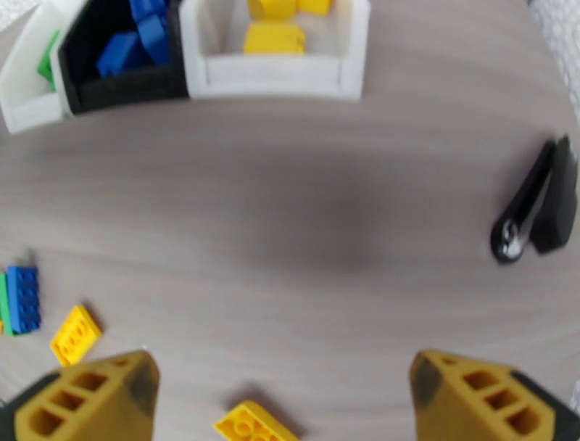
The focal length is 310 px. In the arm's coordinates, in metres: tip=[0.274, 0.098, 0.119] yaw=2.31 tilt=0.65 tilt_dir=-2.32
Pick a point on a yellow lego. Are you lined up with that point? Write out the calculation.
Yellow lego: at (79, 333)
Where the gripper would land if lowered vertically: (302, 322)
Offset right in the picture ≈ -0.185 m
Offset up in the picture ≈ -0.023 m
Picture right, in the arm's axes = (cos(yaw), sin(yaw)) = (cos(2.31), sin(2.31)) = (-0.674, 0.739)
Picture up, in the arm's axes = (-sin(yaw), cos(yaw)) = (-0.739, -0.674)
Move = offset right · picture right + offset up · picture up = -0.185 · (-0.674, 0.739) + (-0.023) · (-0.739, -0.674) = (0.142, -0.121) m
Goal = tip + move = (0.274, 0.098) + (0.142, -0.121) = (0.416, -0.023) m
Length of the move = √(0.142² + (-0.121)²) = 0.187 m
Lined up (within 0.02 m)? 0.187 ≥ 0.02, so no
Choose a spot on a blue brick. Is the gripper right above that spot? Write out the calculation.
Blue brick: at (123, 54)
Where the gripper would land if lowered vertically: (302, 322)
Offset right in the picture ≈ -0.147 m
Offset up in the picture ≈ 0.210 m
Picture right, in the arm's axes = (cos(yaw), sin(yaw)) = (cos(2.31), sin(2.31)) = (-0.674, 0.739)
Picture up, in the arm's axes = (-sin(yaw), cos(yaw)) = (-0.739, -0.674)
Move = offset right · picture right + offset up · picture up = -0.147 · (-0.674, 0.739) + 0.210 · (-0.739, -0.674) = (-0.056, -0.250) m
Goal = tip + move = (0.274, 0.098) + (-0.056, -0.250) = (0.218, -0.152) m
Length of the move = √((-0.056)² + (-0.250)²) = 0.256 m
Lined up (within 0.02 m)? 0.256 ≥ 0.02, so no
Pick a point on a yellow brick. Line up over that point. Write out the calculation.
Yellow brick: at (264, 37)
Where the gripper would land if lowered vertically: (302, 322)
Offset right in the picture ≈ -0.023 m
Offset up in the picture ≈ 0.199 m
Picture right, in the arm's axes = (cos(yaw), sin(yaw)) = (cos(2.31), sin(2.31)) = (-0.674, 0.739)
Picture up, in the arm's axes = (-sin(yaw), cos(yaw)) = (-0.739, -0.674)
Move = offset right · picture right + offset up · picture up = -0.023 · (-0.674, 0.739) + 0.199 · (-0.739, -0.674) = (-0.132, -0.151) m
Goal = tip + move = (0.274, 0.098) + (-0.132, -0.151) = (0.142, -0.053) m
Length of the move = √((-0.132)² + (-0.151)²) = 0.201 m
Lined up before the move (within 0.02 m)? 0.201 ≥ 0.02, so no
